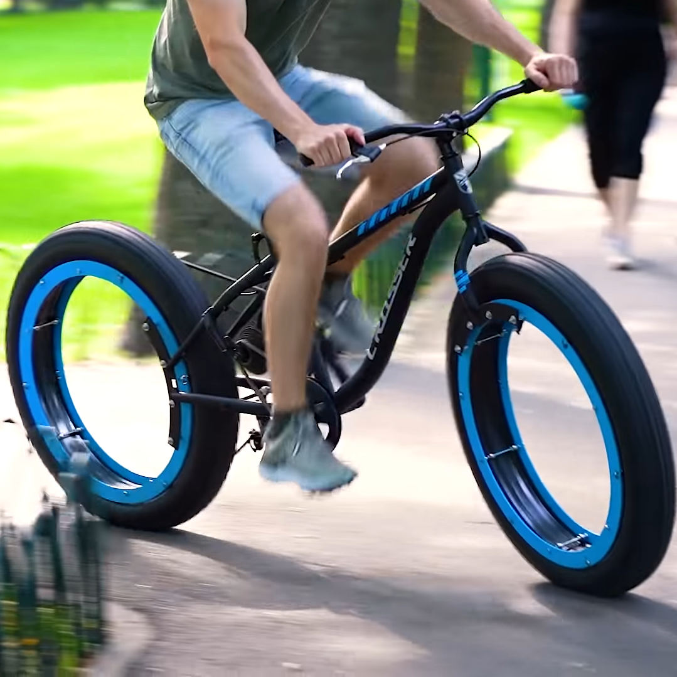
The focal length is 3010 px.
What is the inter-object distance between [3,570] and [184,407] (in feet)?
7.08

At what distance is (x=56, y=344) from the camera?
9195 mm

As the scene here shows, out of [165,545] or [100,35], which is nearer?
[165,545]

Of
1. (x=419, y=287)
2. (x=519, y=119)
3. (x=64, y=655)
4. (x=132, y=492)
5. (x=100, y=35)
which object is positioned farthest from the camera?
(x=100, y=35)

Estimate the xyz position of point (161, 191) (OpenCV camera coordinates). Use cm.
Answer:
(-78, -65, 1335)

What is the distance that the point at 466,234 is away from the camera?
7594 millimetres

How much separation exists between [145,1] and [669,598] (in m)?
55.7

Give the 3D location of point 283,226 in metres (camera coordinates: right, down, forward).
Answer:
(-0.14, -0.28, 7.59)

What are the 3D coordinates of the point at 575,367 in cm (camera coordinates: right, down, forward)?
(57, 7, 722)

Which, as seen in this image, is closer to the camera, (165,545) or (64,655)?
(64,655)

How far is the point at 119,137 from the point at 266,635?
77.8 feet

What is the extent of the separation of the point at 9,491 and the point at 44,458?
159mm

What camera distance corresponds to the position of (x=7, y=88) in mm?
38656

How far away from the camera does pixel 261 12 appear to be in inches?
313

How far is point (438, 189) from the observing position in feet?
25.3

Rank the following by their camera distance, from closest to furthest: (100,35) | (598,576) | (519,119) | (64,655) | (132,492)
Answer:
1. (64,655)
2. (598,576)
3. (132,492)
4. (519,119)
5. (100,35)

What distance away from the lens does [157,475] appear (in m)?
9.72

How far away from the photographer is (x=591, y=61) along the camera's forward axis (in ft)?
50.5

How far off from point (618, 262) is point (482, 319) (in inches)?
328

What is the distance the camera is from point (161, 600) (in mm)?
7672

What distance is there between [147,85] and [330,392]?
3.25ft

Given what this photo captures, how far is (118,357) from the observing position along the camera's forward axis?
42.4ft

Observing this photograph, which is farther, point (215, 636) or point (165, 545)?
point (165, 545)
